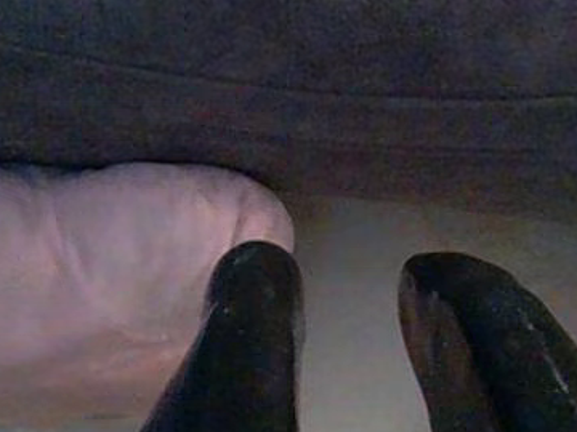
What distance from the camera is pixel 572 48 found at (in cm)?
24.6

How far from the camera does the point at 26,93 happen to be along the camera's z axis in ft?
0.922

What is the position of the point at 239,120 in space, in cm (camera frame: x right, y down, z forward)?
(-2.2, -4.1, 28.6)

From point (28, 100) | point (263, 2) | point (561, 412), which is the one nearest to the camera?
point (561, 412)

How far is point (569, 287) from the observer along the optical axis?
66.2cm

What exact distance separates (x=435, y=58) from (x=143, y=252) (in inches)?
6.74

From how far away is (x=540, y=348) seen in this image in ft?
0.214

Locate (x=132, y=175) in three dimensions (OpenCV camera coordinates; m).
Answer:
(-0.081, -0.020, 0.332)

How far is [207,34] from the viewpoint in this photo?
24.7 cm

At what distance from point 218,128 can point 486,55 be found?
0.386ft

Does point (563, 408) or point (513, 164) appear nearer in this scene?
point (563, 408)

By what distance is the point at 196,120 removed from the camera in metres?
0.288

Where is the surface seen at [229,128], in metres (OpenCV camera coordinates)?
(-0.027, -0.039, 0.291)

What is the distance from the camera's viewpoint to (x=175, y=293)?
0.337 metres

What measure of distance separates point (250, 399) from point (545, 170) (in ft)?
0.906

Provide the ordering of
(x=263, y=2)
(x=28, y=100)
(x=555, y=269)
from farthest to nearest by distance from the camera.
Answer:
(x=555, y=269)
(x=28, y=100)
(x=263, y=2)

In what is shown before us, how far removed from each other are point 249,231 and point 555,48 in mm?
161

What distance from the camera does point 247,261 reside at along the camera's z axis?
84mm

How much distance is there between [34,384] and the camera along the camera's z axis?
39.3 centimetres

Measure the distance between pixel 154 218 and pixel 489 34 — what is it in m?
0.178

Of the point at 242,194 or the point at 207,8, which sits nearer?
the point at 207,8

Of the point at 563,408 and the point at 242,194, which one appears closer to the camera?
the point at 563,408

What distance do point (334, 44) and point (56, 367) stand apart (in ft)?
0.832
